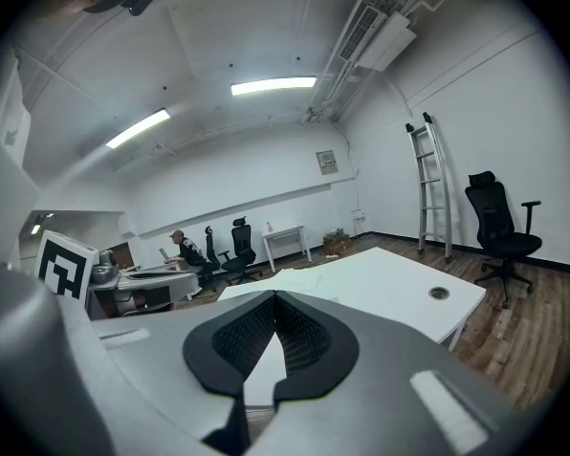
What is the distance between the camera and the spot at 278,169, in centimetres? Close to 265.9 cm.
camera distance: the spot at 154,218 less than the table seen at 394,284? nope
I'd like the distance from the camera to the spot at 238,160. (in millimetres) Its depth is about 2536 mm.
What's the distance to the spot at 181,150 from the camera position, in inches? Maybe 92.3 in.
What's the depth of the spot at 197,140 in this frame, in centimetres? Somewhere near 228.1 cm.
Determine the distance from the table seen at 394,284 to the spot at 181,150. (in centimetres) 364.0 cm or so.
